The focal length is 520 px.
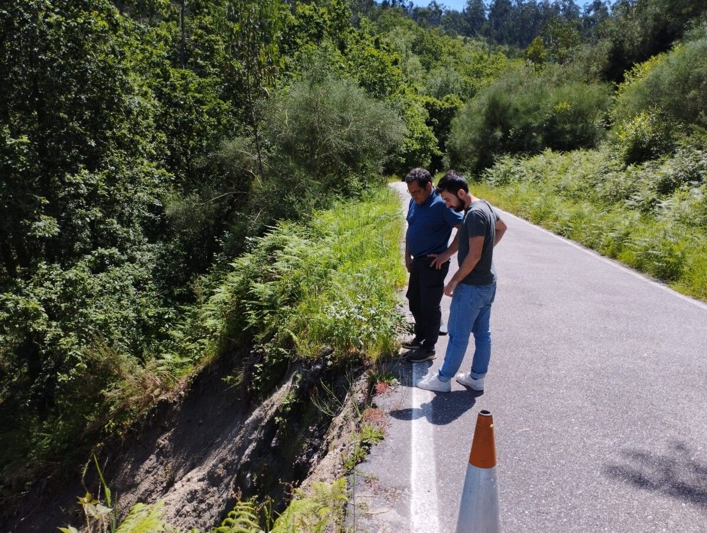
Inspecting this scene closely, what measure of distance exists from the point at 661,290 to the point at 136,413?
9740mm

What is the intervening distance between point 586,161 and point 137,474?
20.8 m

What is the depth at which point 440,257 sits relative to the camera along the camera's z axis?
5199mm

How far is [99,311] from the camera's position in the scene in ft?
41.0

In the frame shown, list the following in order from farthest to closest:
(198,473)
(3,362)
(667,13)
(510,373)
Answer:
1. (667,13)
2. (3,362)
3. (198,473)
4. (510,373)

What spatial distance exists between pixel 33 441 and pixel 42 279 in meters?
3.66

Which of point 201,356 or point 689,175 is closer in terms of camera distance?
point 201,356

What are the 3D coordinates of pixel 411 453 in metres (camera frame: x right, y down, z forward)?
(0.46, 1.47, 4.09)

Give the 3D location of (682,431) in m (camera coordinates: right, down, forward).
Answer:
(2.80, 1.41, 4.44)

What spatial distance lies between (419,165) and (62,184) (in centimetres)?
2860

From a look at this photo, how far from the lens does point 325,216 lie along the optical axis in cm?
1296

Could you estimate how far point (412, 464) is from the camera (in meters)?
3.95

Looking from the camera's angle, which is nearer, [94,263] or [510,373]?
[510,373]

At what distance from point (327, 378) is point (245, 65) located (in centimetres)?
1493

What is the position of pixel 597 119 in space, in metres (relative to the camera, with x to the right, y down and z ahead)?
(14.43, -8.71, 30.88)

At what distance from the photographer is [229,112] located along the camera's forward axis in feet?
70.8

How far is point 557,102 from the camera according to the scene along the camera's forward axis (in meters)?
32.9

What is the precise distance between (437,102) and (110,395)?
155 feet

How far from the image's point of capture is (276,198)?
17.1 meters

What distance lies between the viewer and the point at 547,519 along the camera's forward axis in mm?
3367

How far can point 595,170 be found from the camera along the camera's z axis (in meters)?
19.8

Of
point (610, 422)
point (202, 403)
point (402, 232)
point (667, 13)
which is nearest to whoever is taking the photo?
point (610, 422)

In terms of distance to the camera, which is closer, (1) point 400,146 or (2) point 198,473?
(2) point 198,473
